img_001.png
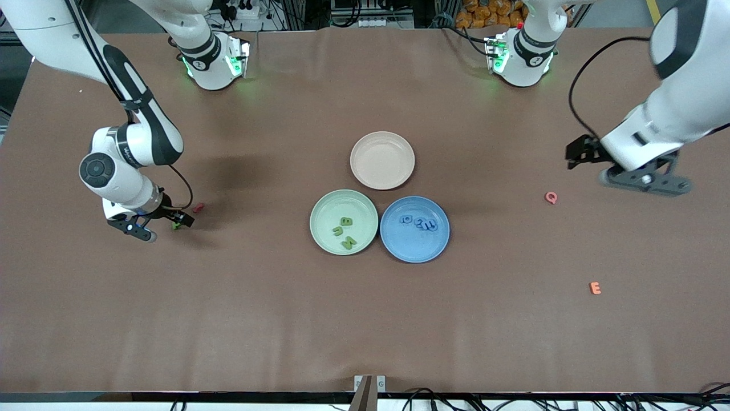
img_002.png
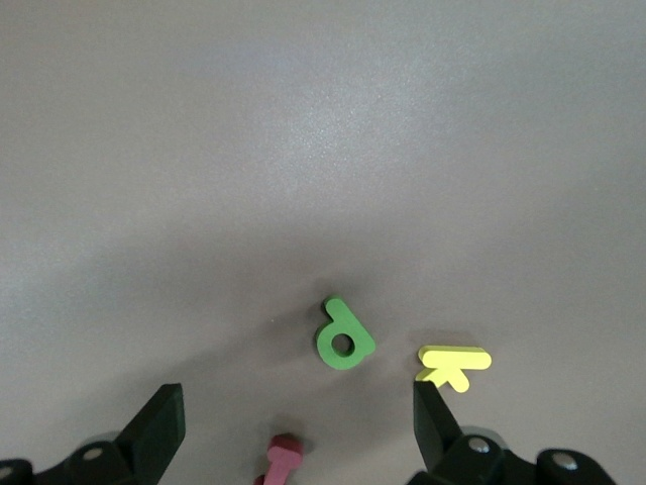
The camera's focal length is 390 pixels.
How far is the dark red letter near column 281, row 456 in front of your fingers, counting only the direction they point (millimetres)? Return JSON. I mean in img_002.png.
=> {"answer_mm": 14}
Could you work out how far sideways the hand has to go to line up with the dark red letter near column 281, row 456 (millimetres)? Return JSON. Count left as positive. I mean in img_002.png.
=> {"left_mm": 10}
